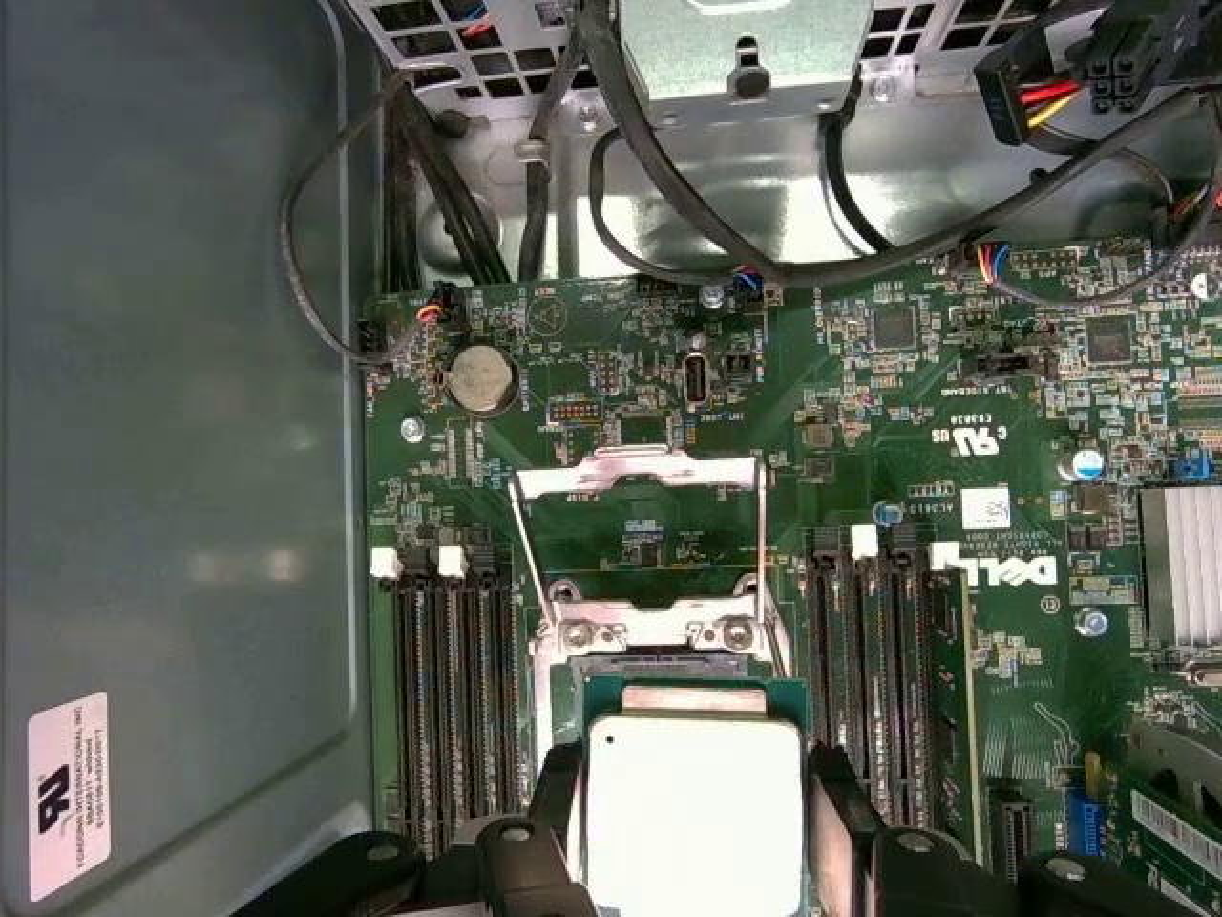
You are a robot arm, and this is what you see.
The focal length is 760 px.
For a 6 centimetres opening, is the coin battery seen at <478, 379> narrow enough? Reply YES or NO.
YES
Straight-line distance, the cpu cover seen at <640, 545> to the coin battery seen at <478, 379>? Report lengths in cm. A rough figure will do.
about 7 centimetres
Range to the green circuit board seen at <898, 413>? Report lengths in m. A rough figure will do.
about 0.22 metres
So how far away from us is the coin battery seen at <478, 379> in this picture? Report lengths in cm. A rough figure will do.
about 23 centimetres
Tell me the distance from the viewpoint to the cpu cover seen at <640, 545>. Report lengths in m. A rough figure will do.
about 0.23 metres
